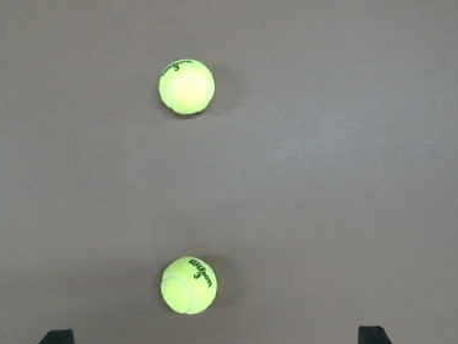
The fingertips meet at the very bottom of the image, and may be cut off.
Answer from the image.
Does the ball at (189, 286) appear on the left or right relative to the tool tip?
Going by the photo, left.
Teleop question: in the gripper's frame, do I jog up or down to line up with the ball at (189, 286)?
The gripper should go down.
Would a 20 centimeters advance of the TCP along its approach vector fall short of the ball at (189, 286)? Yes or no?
yes
